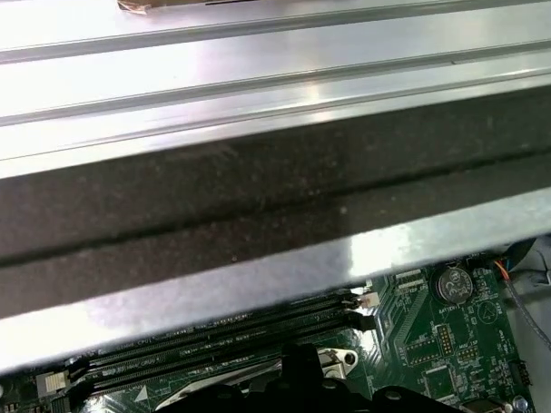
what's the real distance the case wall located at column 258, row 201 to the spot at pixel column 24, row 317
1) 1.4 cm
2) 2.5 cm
2) 2.5 cm

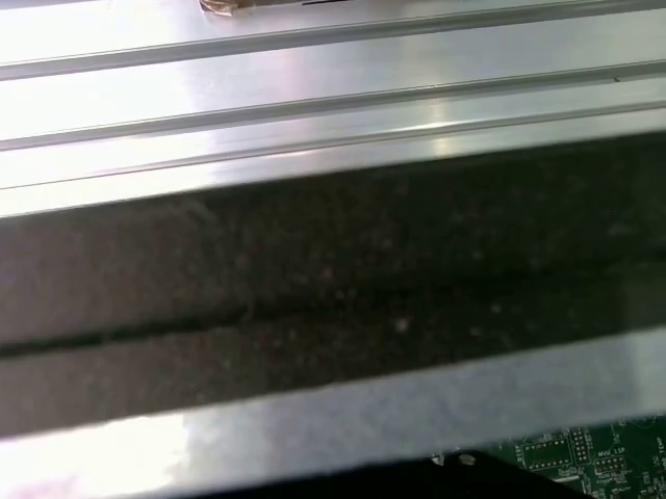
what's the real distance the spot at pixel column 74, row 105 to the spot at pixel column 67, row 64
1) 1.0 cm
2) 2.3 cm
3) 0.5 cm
2) 2.3 cm

